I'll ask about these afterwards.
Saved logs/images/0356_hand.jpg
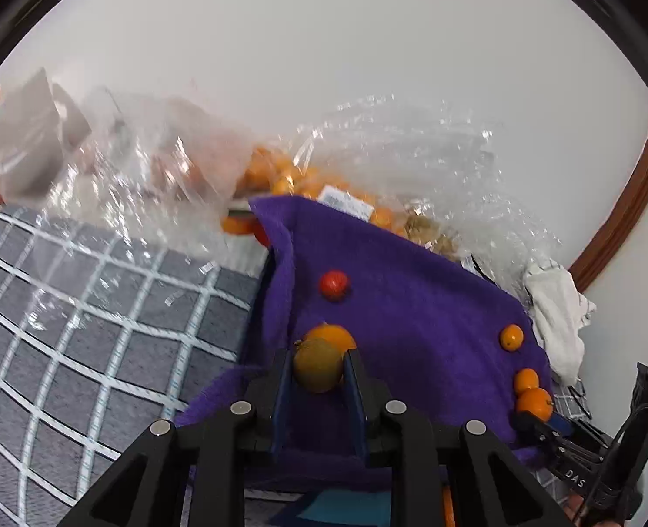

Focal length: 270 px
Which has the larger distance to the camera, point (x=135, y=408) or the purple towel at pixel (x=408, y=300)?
That would be the purple towel at pixel (x=408, y=300).
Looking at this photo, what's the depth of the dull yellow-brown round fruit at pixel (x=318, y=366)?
0.107 meters or so.
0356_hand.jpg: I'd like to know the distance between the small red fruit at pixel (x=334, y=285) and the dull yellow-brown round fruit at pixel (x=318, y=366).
The distance is about 0.092 meters.
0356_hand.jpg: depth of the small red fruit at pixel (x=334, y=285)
About 0.194 meters.
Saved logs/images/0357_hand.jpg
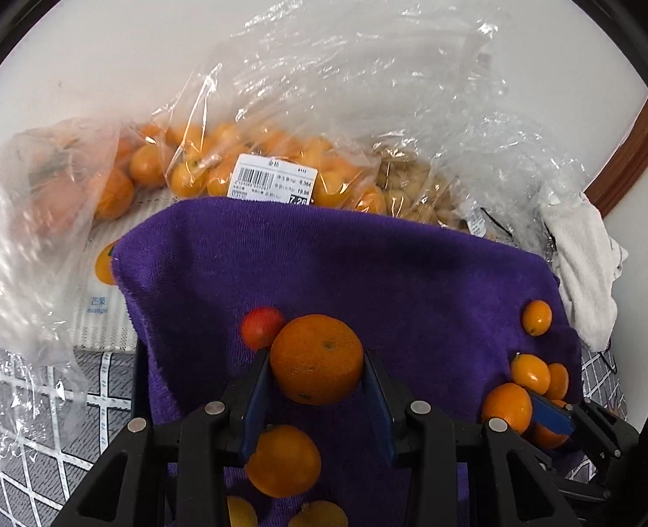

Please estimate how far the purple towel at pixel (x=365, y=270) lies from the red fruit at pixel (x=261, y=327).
They're about 0.079 meters apart.
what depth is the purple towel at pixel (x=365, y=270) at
Roughly 0.169 meters from the viewpoint.
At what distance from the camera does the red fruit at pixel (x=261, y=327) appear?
Around 0.118 meters.
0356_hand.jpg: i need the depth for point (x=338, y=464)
Roughly 0.092 meters from the viewpoint.
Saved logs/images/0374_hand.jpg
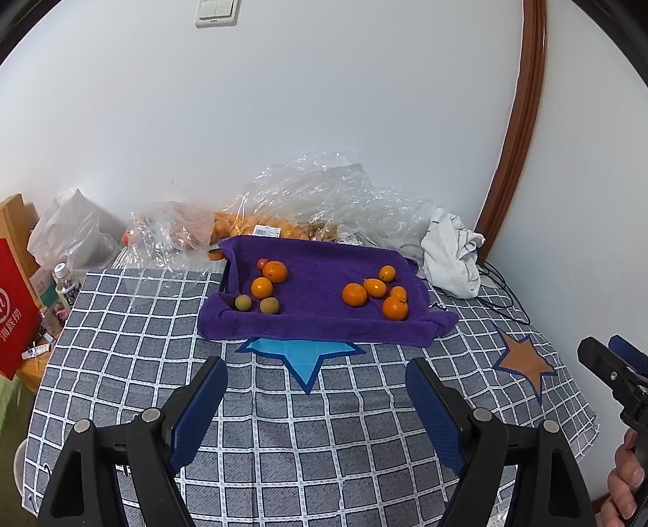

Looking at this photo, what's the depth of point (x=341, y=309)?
Maybe 0.424 meters.
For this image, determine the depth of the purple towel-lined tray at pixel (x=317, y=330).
Estimated at 0.357 meters.
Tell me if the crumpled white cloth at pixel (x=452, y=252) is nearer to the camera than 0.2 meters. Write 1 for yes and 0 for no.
0
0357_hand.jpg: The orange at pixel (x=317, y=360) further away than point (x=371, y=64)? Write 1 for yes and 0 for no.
0
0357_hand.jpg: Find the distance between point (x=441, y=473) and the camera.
0.045 meters.
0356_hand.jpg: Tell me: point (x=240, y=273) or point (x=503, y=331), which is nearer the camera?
Point (x=240, y=273) is closest.
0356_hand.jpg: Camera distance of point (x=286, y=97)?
Estimated at 0.297 meters.
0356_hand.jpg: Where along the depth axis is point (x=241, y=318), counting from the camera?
Roughly 0.163 meters.
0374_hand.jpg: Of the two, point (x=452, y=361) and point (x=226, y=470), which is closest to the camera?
Point (x=226, y=470) is in front.
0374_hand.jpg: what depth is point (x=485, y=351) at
Close to 0.388 meters.
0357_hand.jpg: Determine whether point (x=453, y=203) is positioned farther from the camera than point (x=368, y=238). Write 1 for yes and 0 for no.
1
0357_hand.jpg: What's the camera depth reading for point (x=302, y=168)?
About 0.171 meters.
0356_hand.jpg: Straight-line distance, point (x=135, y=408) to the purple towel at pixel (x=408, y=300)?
Roughly 0.235 meters.
